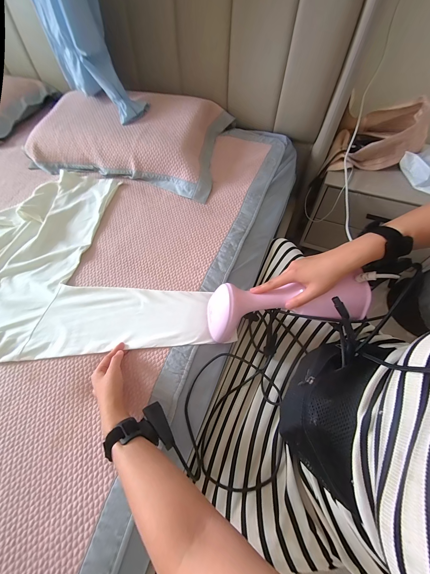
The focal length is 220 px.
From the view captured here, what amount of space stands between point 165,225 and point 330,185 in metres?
0.59

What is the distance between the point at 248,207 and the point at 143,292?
382 millimetres

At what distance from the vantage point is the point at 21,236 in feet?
1.99

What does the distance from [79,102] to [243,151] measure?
1.903 ft

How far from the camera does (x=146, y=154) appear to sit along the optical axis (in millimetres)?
663

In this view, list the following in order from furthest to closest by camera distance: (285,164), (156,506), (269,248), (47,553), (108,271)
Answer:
1. (285,164)
2. (269,248)
3. (108,271)
4. (47,553)
5. (156,506)

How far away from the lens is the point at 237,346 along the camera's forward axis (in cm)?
51.4

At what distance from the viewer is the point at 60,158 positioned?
727 mm

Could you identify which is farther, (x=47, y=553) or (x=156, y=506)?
(x=47, y=553)

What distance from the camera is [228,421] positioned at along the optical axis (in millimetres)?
454

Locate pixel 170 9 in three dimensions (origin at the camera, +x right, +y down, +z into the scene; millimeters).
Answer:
(-138, -853, 686)

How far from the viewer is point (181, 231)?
2.044ft

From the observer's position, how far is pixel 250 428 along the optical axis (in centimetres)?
43.8

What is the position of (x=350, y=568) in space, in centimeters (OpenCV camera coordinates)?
(18.9, 39.4, 32.0)

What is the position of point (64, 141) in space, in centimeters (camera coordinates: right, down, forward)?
(-47.7, -45.9, 69.5)

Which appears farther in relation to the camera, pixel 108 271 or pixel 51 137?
pixel 51 137

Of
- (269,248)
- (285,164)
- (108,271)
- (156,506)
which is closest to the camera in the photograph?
(156,506)

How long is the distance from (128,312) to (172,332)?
0.12m

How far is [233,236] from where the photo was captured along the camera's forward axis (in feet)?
1.97

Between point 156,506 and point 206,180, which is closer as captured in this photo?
point 156,506

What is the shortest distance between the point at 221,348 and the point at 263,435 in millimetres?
176

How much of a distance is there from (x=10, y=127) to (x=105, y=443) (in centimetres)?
117.6

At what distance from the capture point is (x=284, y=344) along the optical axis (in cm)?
50.5
